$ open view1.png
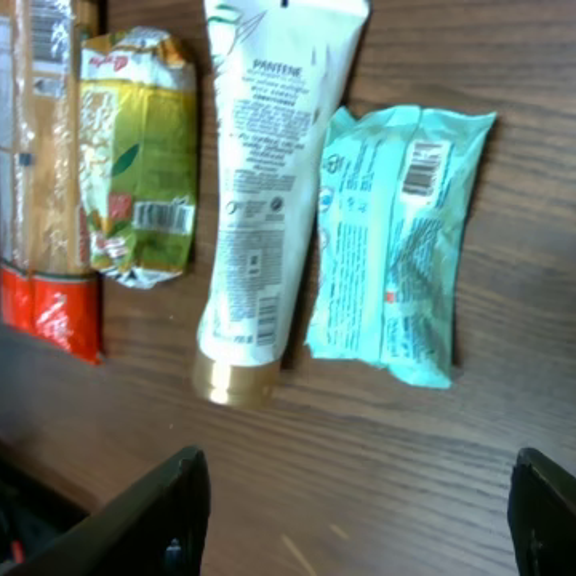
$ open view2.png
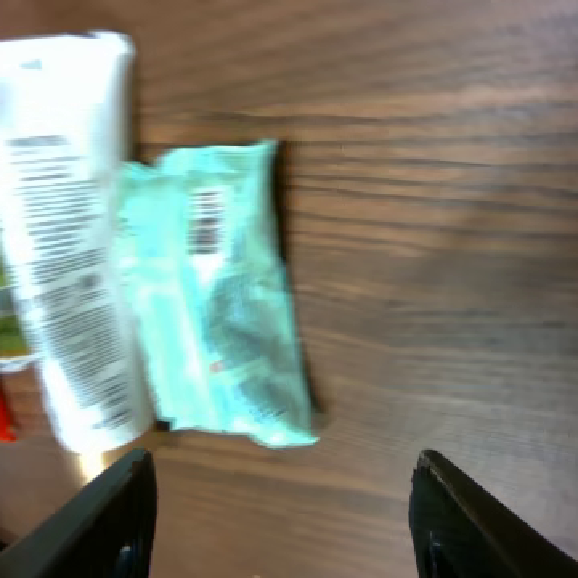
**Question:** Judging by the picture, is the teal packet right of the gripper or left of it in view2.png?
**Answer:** left

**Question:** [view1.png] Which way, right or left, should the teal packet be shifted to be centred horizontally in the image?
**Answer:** left

